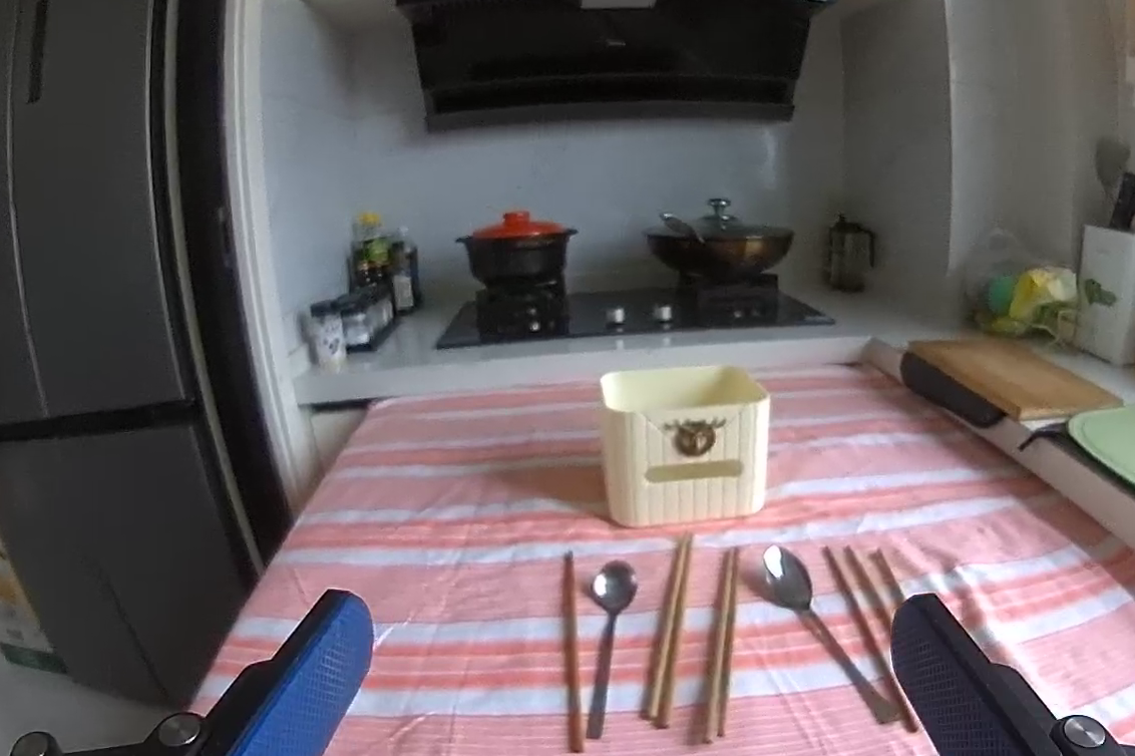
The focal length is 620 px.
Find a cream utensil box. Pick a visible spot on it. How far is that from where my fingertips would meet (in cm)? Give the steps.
Where the fingertips would meet: at (627, 583), depth ≈ 13.1 cm
Cream utensil box: at (681, 433), depth ≈ 57.3 cm
Ahead = object depth - fingertip depth = 57.3 - 13.1 = 44.2 cm
Right of the fingertips ≈ 4.9 cm
Down from the fingertips ≈ -2.4 cm
Distance = √(ahead² + right² + down²) = √(44.2² + 4.9² + (-2.4)²) = 44.5 cm
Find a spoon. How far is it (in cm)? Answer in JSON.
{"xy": [614, 588], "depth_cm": 50.4}
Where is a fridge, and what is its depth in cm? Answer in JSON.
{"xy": [145, 579], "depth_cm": 98.3}
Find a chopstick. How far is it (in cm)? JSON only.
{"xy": [681, 574], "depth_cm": 52.9}
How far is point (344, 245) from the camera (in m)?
1.241
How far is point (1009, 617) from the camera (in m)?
0.430
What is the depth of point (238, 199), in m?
0.765
